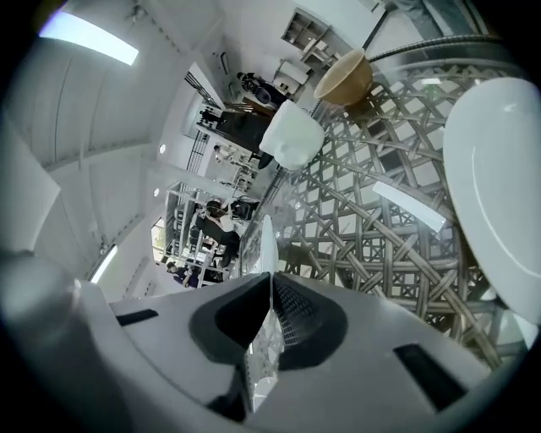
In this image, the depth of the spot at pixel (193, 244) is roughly 2.85 metres.
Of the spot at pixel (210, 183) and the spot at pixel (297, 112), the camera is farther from the spot at pixel (210, 183).
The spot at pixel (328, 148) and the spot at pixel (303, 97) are 3.01 metres apart.
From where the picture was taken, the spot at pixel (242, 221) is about 1.60 metres away.
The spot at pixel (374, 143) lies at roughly 0.12 metres from the camera.
